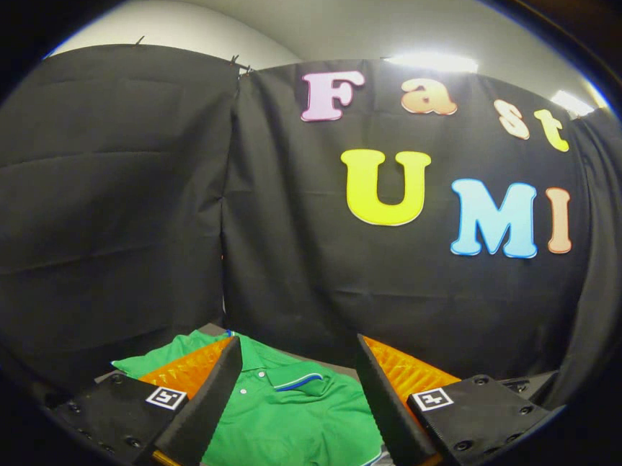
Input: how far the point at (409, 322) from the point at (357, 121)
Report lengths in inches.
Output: 35.7 in
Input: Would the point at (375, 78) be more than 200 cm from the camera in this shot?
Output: Nope
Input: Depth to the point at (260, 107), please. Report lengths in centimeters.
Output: 86.6 cm
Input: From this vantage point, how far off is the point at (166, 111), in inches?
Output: 24.9 in
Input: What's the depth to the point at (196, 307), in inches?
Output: 30.6 in
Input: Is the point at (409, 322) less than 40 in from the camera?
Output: Yep
